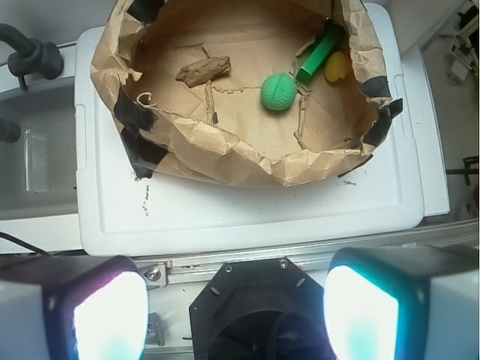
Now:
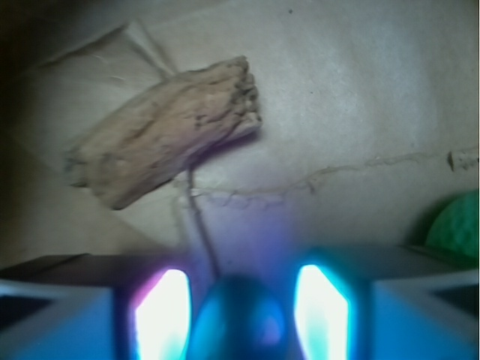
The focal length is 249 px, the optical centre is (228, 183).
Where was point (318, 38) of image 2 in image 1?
[247, 56]
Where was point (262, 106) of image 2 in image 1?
[231, 69]
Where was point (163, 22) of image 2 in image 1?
[210, 44]
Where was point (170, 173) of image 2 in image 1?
[207, 79]
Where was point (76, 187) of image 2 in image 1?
[177, 81]
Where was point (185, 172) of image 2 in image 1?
[210, 80]
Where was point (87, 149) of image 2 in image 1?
[190, 67]
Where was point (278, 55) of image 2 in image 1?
[237, 58]
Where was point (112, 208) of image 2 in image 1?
[189, 86]
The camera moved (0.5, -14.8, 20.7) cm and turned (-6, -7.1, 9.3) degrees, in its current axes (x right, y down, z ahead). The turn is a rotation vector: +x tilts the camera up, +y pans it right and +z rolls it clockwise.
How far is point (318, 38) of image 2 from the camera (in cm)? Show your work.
In image 1: (247, 56)
Lens distortion: too large to triangulate
Estimated depth: about 7.2 cm
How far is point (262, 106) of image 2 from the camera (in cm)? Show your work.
In image 1: (231, 69)
Lens distortion: small
Corrected for the turn = (231, 69) rotated by (6, 7.1, -9.3) degrees = (241, 34)
Disparity in y = 34 - 106 = -72 px
Pixels from centre = 34 - 183 = -149 px
Depth = (focal length * move down - pixels from centre * move ahead) / disparity = (249 * (-14.8) - (-149) * 20.7) / (-72) = (-3685.2 - (-3084.3)) / (-72) = -600.9 / (-72) = 8.3 cm
